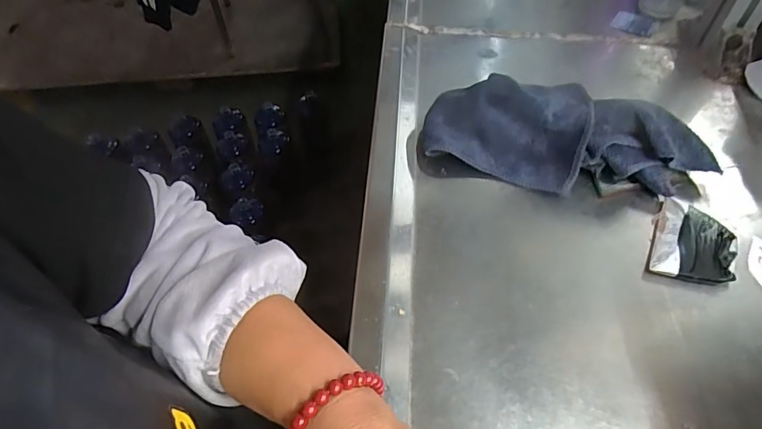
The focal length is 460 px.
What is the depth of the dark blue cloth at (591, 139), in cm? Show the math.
Edges: (420, 132), (721, 170)
Real size ≈ 27.7 cm
Size in pixels = √((721 − 420)² + (170 − 132)²) = 303 px
Depth = focal length × real size / size in pixels = 460 × 27.7 / 303 = 42.1 cm
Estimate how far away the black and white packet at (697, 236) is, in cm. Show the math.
Edges: (650, 241), (738, 240)
Real size ≈ 7.2 cm
Size in pixels = √((738 − 650)² + (241 − 240)²) = 88 px
Depth = focal length × real size / size in pixels = 460 × 7.2 / 88 = 37.6 cm
